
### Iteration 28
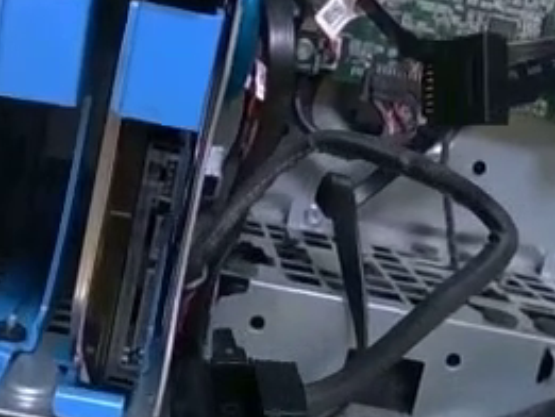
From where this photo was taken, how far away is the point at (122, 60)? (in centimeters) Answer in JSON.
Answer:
{"answer_cm": 18.1}
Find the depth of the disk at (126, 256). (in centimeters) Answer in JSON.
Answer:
{"answer_cm": 19.7}
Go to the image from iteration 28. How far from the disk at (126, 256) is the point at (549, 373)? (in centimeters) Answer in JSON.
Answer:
{"answer_cm": 14.3}
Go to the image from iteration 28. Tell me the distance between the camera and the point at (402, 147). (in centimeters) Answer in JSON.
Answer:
{"answer_cm": 30.5}

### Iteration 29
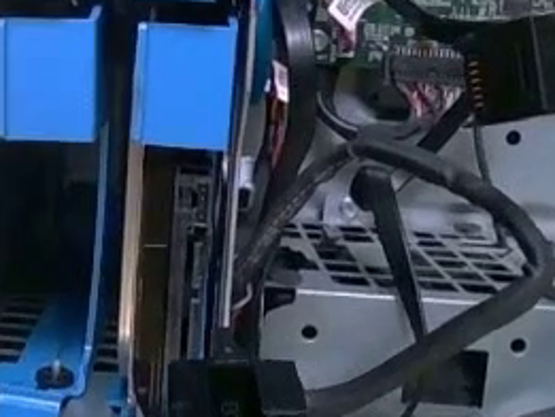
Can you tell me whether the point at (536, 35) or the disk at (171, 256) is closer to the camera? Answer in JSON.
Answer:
{"answer": "point at (536, 35)"}
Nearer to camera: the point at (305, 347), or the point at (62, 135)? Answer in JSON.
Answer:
{"answer": "point at (62, 135)"}

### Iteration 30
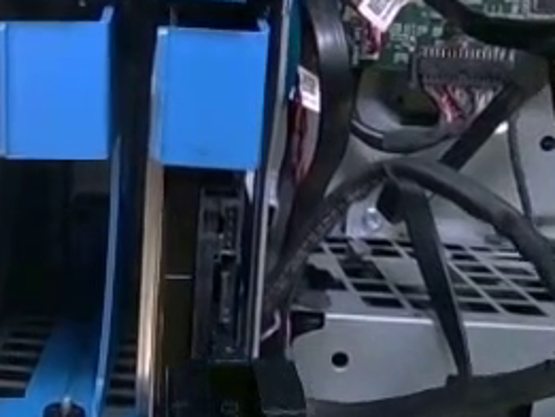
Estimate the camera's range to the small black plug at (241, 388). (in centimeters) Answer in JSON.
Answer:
{"answer_cm": 16.1}

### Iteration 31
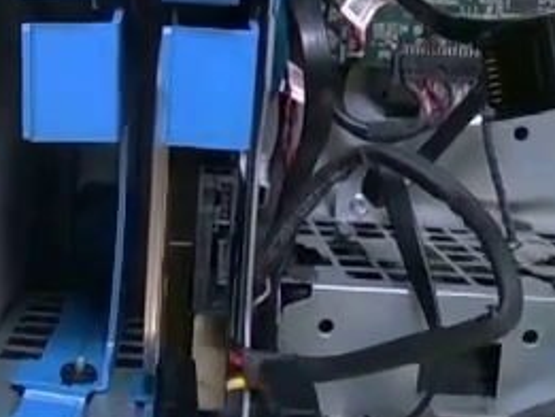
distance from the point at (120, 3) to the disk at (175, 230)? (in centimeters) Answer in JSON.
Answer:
{"answer_cm": 5.3}

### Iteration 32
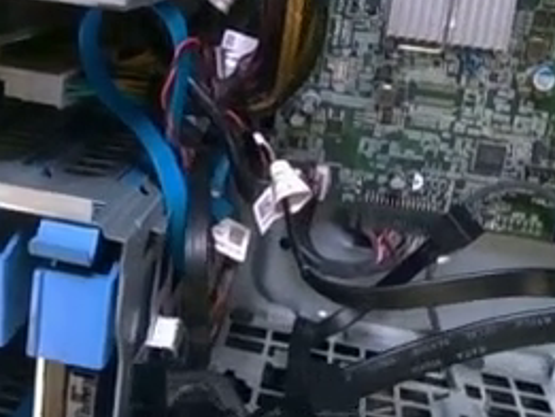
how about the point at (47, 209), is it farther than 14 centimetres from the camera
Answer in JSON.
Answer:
{"answer": true}
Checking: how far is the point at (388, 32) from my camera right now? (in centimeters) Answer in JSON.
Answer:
{"answer_cm": 31.7}
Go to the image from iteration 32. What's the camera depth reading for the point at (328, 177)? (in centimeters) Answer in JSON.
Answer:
{"answer_cm": 34.1}
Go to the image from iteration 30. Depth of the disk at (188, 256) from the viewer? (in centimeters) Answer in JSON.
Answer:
{"answer_cm": 16.8}
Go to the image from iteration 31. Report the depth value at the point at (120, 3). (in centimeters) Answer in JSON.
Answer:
{"answer_cm": 17.9}
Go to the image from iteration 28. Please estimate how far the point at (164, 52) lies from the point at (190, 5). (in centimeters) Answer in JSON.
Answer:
{"answer_cm": 1.2}
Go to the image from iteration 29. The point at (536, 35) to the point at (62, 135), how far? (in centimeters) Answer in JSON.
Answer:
{"answer_cm": 9.8}
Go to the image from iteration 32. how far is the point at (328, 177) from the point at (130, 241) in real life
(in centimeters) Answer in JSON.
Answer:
{"answer_cm": 13.7}
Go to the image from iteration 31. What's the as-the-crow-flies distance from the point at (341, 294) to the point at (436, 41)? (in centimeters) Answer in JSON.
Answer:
{"answer_cm": 11.6}
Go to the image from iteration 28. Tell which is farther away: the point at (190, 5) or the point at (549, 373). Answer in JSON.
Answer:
{"answer": "point at (549, 373)"}
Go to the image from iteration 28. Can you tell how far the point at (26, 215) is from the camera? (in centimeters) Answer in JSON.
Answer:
{"answer_cm": 32.5}
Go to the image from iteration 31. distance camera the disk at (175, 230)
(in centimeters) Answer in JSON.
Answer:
{"answer_cm": 19.2}
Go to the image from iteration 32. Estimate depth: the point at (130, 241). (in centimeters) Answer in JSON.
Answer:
{"answer_cm": 21.9}
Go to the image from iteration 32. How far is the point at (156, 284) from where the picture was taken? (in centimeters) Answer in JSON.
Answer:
{"answer_cm": 27.2}
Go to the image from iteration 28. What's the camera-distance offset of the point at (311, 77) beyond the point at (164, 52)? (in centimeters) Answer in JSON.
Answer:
{"answer_cm": 14.6}
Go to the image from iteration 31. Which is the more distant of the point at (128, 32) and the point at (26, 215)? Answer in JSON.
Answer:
{"answer": "point at (26, 215)"}
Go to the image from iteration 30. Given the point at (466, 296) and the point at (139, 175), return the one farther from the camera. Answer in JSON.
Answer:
{"answer": "point at (466, 296)"}
